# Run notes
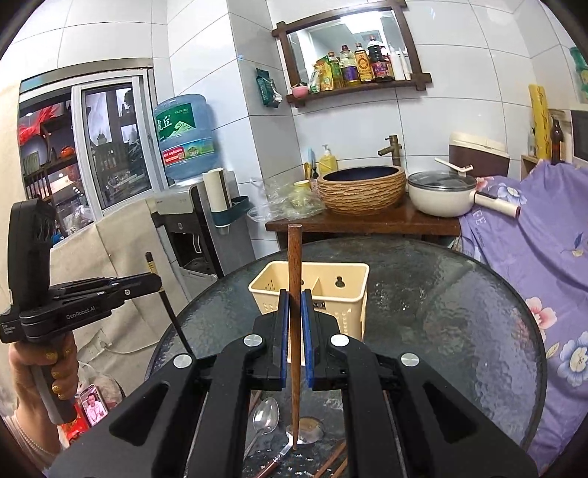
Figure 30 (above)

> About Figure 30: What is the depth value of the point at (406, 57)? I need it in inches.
29.4
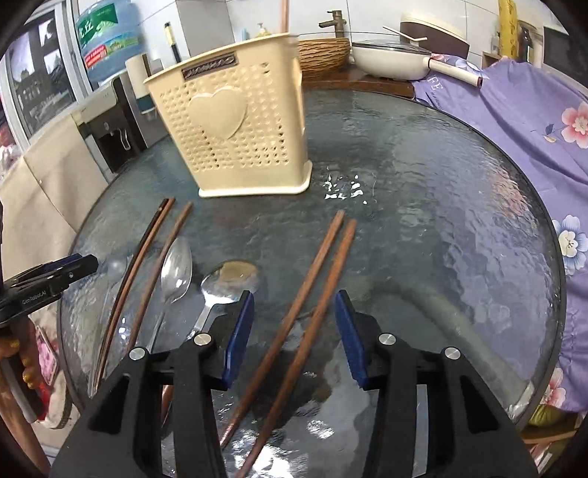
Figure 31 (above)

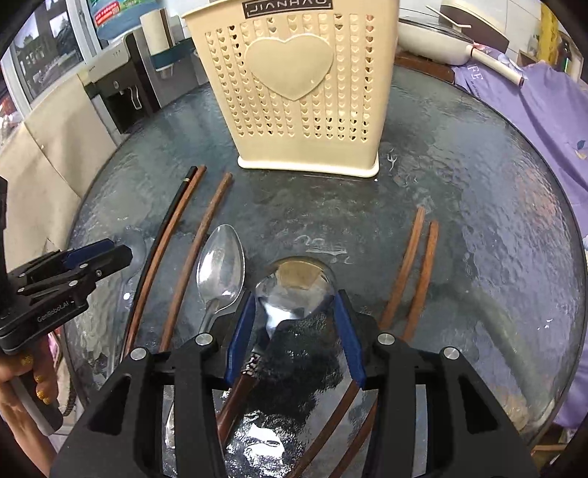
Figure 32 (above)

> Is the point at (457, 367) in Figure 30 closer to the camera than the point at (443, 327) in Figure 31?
no
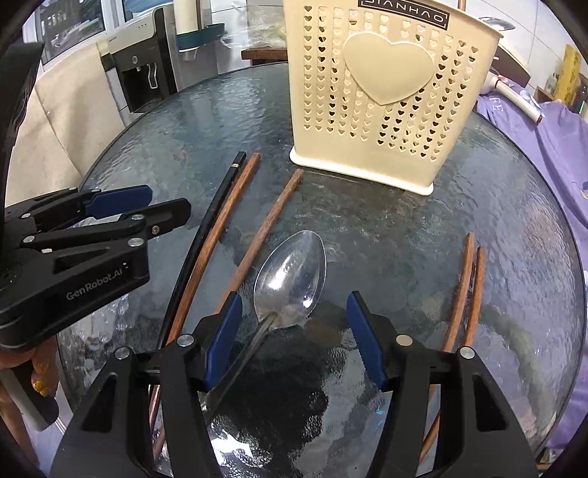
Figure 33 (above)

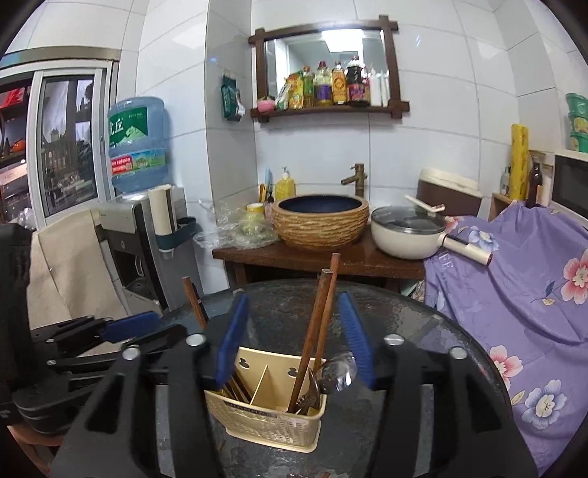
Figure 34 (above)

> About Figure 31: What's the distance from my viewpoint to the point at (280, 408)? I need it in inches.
4.3
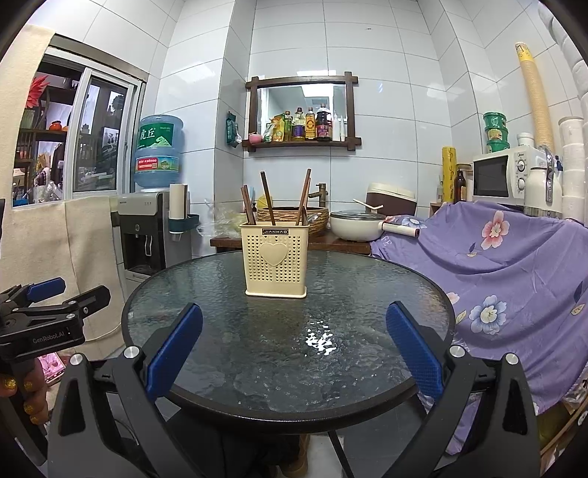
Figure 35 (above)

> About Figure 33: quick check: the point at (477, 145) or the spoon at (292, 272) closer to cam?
spoon at (292, 272)
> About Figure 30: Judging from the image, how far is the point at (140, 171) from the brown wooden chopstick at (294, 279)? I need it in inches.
48.8
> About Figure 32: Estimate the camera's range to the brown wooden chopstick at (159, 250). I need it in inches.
6.6
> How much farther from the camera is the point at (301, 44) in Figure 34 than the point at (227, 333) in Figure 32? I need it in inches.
30.9
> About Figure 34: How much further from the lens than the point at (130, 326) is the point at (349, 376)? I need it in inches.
1.3
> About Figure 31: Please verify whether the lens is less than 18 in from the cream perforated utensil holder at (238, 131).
yes
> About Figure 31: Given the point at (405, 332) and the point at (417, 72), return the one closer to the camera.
point at (405, 332)
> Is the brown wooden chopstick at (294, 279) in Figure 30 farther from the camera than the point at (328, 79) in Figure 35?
no
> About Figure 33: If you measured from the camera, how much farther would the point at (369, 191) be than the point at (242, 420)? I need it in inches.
3.4
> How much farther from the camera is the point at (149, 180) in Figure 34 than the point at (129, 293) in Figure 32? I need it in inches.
23.9
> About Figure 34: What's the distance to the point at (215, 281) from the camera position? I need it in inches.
40.9
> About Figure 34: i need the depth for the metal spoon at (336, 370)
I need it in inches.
7.2
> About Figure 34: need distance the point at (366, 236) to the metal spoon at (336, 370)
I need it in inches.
31.0
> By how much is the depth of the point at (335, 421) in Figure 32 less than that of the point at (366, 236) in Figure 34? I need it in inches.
32.2
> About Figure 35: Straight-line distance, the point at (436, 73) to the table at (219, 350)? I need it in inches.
79.8
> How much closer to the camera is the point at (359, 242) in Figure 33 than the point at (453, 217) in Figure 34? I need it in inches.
22.6
